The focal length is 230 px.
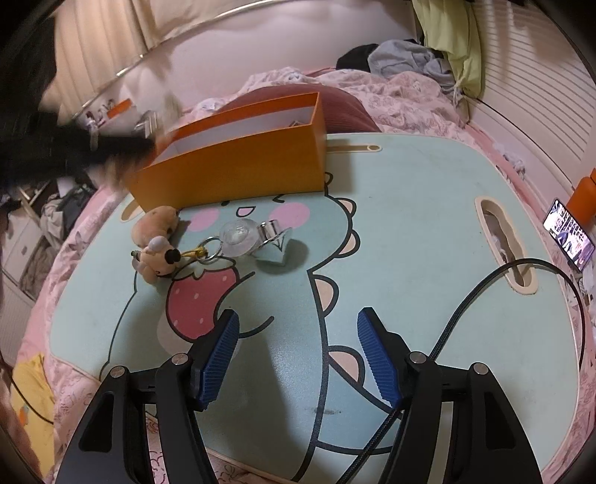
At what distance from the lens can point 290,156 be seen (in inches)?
7.00

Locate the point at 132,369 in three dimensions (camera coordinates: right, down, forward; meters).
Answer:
(-0.126, 0.089, 0.125)

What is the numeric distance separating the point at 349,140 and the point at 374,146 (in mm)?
37

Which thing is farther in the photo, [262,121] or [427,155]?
[262,121]

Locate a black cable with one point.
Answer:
[475,293]

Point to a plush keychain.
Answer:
(156,245)

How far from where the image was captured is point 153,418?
9.9 cm

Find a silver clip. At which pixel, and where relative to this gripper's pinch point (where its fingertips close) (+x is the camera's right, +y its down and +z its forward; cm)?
(273, 232), offset (-1.8, -5.2, 3.6)

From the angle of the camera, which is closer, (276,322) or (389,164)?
(276,322)

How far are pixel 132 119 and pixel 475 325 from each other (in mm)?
1828

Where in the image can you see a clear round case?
(238,232)

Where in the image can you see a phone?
(568,238)

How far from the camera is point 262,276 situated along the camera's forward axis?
0.16 metres

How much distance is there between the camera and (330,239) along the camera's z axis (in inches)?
6.55

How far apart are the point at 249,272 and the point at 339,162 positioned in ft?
0.51

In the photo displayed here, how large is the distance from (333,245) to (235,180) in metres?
0.11

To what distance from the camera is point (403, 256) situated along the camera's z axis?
143 millimetres

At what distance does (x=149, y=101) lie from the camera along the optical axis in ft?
3.44

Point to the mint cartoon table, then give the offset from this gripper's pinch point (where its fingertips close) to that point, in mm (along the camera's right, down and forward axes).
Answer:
(428, 260), offset (87, -32, 7)

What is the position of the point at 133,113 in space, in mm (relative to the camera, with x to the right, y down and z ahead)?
(-1122, -963, 1050)

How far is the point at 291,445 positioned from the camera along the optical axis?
0.09 m

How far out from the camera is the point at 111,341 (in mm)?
145
